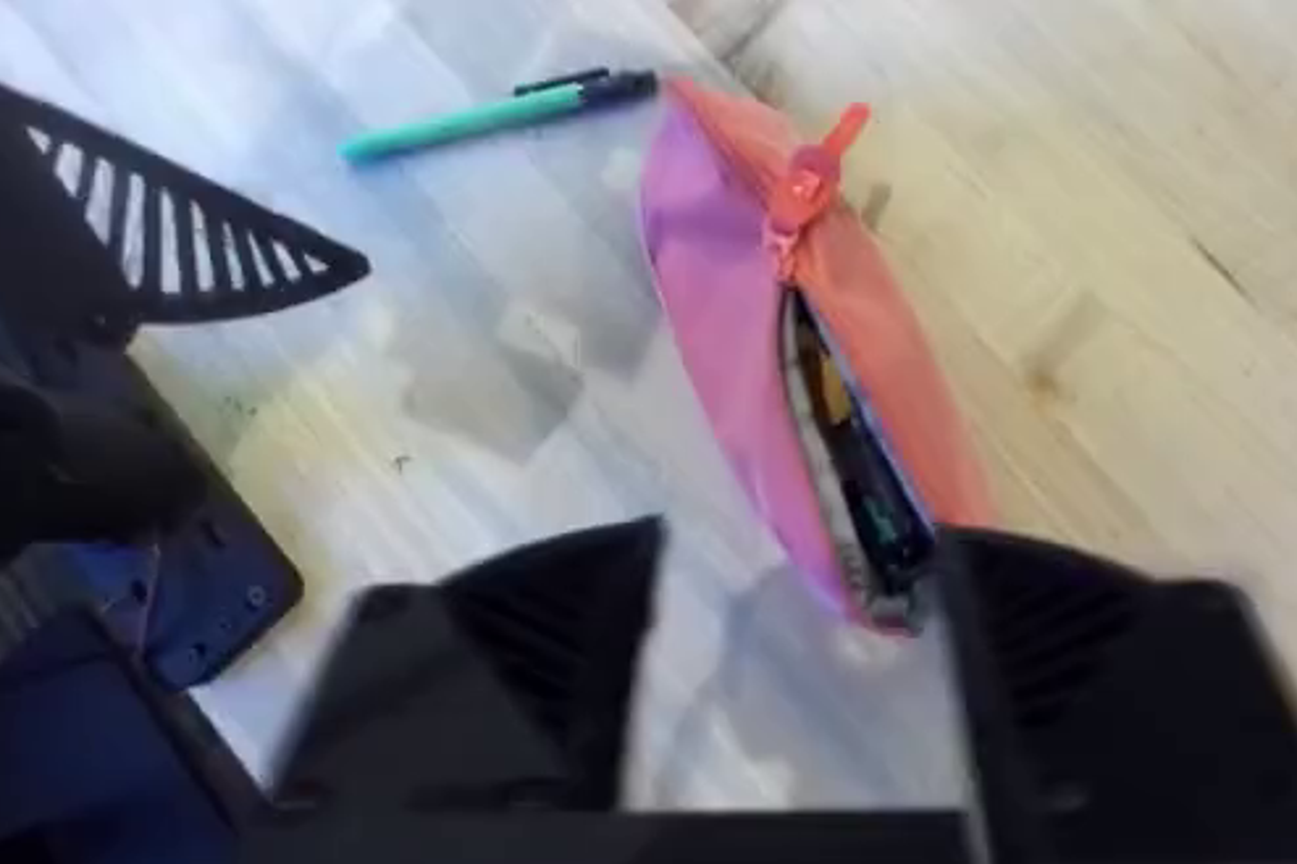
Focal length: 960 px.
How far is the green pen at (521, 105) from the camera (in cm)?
42.8
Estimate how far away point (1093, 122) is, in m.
0.40
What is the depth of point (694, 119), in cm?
33.2
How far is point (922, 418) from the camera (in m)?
0.33
